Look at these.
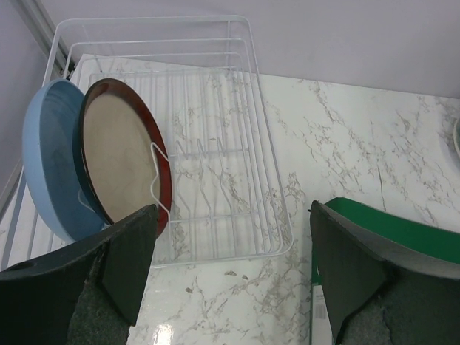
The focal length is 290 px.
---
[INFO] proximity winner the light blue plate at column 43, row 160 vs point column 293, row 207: The light blue plate at column 43, row 160.
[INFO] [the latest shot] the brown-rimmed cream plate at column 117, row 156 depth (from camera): 34.6 cm.
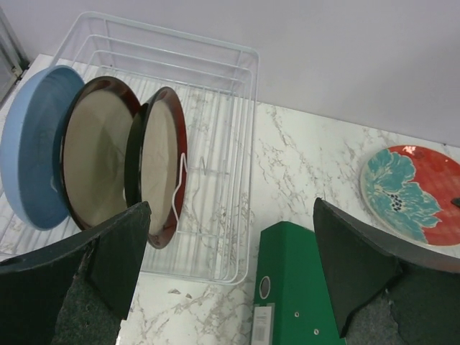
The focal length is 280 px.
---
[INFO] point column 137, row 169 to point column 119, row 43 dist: 35.1 cm.
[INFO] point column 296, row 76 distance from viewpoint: 53.7 cm.
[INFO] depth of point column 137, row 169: 26.9 cm.
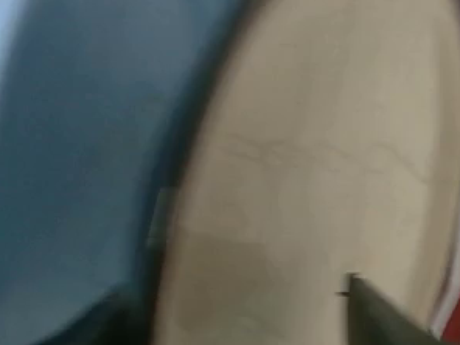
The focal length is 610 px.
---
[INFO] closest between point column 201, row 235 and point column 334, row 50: Point column 201, row 235.
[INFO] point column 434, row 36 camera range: 19.1 cm.
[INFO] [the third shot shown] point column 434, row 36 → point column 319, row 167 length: 6.8 cm.
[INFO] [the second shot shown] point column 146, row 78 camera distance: 56.7 cm.
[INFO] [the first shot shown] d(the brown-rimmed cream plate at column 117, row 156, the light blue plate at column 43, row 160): 8.7 cm.
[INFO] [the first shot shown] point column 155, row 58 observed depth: 58.0 cm.
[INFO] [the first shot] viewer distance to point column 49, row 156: 33.9 cm.
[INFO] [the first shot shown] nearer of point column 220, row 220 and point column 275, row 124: Point column 220, row 220.
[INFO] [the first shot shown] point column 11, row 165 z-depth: 50.6 cm.
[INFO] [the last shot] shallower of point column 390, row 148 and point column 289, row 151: Point column 289, row 151.
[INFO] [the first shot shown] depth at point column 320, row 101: 56.4 cm.
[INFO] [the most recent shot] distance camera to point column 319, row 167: 15.5 cm.
